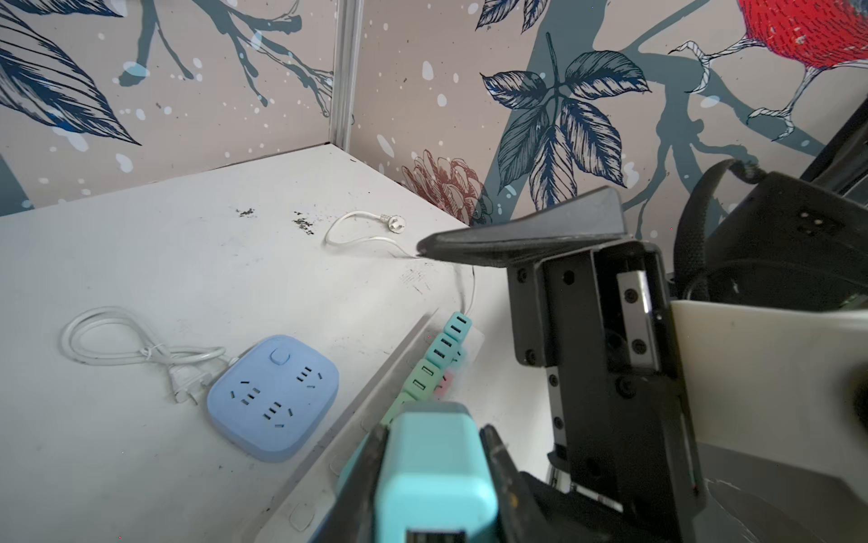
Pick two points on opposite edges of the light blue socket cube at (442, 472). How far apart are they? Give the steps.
Physical size ≈ 2.4 cm
Endpoints: (380, 472), (489, 472)
Size in the image = 489 − 380 = 109 px
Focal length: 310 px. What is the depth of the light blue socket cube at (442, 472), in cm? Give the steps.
Depth = focal length × physical size / size in the image = 310 × 2.4 / 109 = 6.8 cm
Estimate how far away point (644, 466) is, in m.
0.114
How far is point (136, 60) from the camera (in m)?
0.448
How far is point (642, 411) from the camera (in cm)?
11.5
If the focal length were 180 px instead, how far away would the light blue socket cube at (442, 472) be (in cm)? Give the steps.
Depth = focal length × physical size / size in the image = 180 × 2.4 / 109 = 4.0 cm
